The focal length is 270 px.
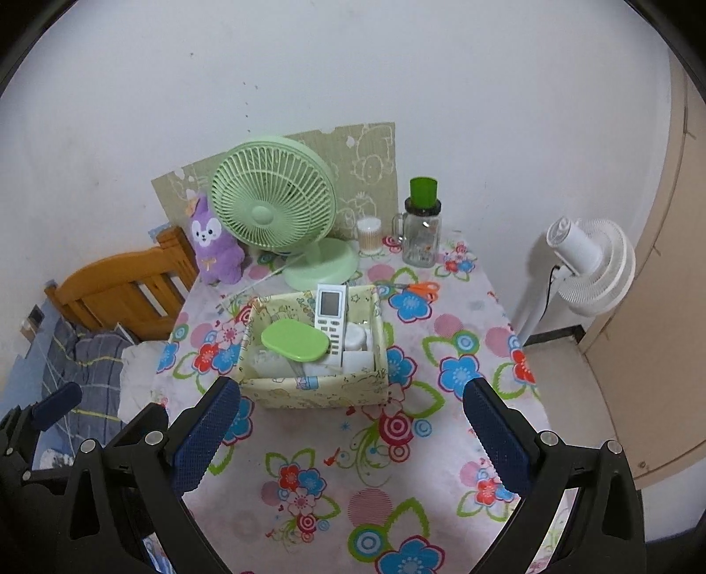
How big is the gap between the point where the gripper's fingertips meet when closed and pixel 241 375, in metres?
0.262

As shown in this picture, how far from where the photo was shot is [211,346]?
0.496 m

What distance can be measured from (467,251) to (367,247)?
0.239 m

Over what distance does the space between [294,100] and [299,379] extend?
516 mm

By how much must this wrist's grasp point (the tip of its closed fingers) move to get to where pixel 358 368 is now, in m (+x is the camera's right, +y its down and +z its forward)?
(0.010, 0.058, 0.254)

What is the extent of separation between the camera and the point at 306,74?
0.389 metres

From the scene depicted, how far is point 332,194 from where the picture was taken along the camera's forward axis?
1.251 feet

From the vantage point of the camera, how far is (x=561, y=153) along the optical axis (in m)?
0.483

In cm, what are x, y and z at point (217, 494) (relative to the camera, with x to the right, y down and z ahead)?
(-20.1, 28.9, 29.7)

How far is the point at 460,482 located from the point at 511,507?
91 mm

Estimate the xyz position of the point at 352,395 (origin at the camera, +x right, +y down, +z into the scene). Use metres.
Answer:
(0.002, 0.123, 0.346)

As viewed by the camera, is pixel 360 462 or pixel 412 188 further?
pixel 412 188

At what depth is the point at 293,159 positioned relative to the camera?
33.1 cm

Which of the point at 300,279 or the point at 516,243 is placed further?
the point at 516,243

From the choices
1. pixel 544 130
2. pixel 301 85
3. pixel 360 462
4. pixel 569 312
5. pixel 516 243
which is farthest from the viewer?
pixel 569 312

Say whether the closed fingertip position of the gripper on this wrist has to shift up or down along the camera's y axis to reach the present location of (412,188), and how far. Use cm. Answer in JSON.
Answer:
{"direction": "up", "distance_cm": 24.9}

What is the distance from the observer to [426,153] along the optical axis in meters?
0.527

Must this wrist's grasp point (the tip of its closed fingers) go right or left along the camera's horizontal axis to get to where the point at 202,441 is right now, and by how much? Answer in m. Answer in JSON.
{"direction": "left", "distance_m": 0.053}

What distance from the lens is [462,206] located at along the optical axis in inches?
24.61

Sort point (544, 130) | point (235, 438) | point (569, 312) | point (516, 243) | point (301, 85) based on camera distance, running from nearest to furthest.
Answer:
point (235, 438)
point (301, 85)
point (544, 130)
point (516, 243)
point (569, 312)

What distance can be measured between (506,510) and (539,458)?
33.0 cm

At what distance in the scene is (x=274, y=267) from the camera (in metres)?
0.640

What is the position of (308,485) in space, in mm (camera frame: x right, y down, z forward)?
(-58, 251, 308)

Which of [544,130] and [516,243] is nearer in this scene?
[544,130]

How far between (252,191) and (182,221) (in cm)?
40.1

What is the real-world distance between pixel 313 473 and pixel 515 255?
2.659 feet

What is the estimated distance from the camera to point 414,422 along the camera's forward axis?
1.167ft
